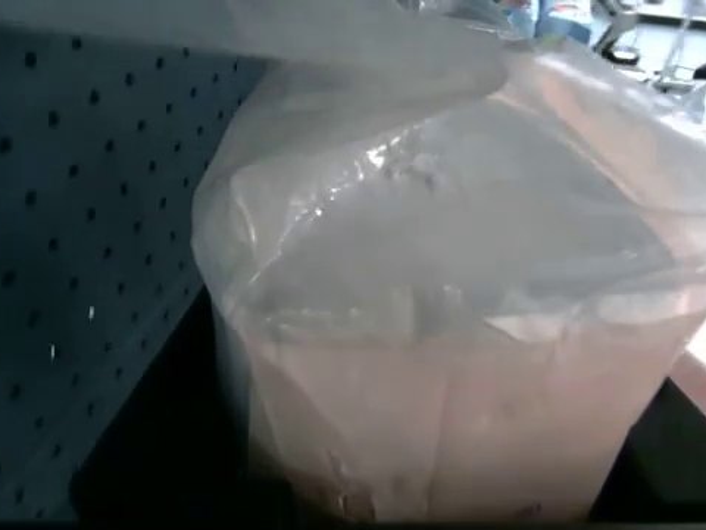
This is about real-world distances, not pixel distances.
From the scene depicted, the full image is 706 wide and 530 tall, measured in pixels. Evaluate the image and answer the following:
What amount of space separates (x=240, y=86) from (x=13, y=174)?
19.4 centimetres

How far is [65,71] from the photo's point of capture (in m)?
0.22

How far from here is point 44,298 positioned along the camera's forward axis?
22.5cm

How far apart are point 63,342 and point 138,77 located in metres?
0.14

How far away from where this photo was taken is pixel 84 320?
9.91 inches

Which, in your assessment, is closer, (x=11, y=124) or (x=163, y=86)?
(x=11, y=124)

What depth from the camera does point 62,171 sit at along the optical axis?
0.22m

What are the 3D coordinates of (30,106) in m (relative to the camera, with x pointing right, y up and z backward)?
(-0.137, 0.067, -0.203)

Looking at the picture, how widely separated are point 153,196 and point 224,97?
0.10 metres

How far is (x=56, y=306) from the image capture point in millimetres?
233

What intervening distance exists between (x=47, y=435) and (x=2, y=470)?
0.03 meters

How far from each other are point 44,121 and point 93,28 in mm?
53

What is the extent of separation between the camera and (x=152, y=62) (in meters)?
0.27

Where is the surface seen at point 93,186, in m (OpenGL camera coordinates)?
(-0.132, 0.040, -0.242)

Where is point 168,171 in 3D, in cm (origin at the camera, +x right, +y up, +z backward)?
(-11.4, 5.8, -29.6)

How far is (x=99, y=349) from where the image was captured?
0.27 meters

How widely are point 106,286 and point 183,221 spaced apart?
0.240ft

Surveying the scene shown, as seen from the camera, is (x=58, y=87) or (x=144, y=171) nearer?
(x=58, y=87)

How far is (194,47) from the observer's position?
30.1cm

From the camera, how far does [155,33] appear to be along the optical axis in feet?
0.87
